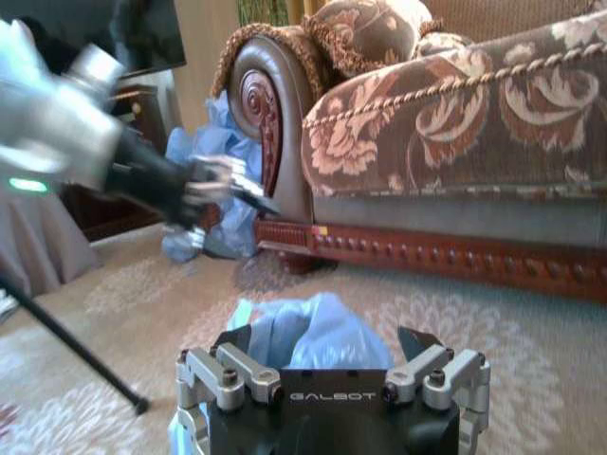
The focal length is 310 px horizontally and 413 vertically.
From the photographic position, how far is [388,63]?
0.86 meters

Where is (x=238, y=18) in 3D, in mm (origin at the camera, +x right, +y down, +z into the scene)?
(-555, -1316, 2518)

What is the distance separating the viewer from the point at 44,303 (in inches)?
52.31

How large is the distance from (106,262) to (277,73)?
1.29 metres

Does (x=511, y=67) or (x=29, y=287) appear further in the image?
(x=29, y=287)

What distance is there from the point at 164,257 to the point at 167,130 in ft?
3.65

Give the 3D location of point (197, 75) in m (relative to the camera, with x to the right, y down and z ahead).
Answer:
(-0.828, -0.902, 2.348)

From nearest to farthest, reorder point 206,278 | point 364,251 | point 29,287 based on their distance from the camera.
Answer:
point 364,251, point 206,278, point 29,287

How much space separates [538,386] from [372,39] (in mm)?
720

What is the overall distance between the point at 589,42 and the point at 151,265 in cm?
155.5

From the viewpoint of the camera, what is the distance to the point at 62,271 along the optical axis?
148.4cm

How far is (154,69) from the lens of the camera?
208.1 cm

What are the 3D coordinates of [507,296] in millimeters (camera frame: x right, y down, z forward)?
(523, 123, 799)

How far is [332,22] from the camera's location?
2.893 feet

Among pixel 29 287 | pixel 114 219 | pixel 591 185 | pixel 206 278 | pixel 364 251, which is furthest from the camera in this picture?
pixel 114 219

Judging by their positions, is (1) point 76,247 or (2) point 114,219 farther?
(2) point 114,219

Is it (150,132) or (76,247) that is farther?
(150,132)

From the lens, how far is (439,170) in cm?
63.8

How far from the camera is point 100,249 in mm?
1796

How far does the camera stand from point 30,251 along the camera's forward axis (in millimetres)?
1387

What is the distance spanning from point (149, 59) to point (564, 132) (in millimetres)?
2267

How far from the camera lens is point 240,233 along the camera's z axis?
1280 mm

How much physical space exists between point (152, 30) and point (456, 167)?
2.17 m
